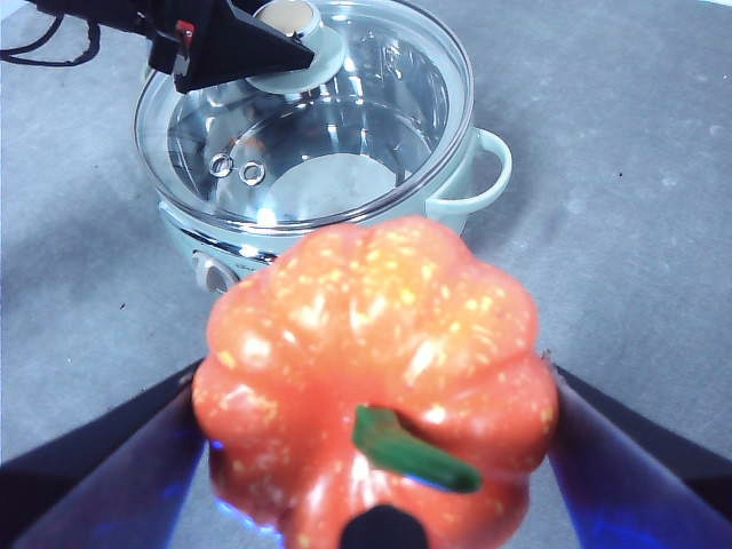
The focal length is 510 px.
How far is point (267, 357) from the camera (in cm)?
8.8
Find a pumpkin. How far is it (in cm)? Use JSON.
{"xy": [372, 383], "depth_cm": 8.8}
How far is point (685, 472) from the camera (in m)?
0.067
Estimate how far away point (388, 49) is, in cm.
41.9
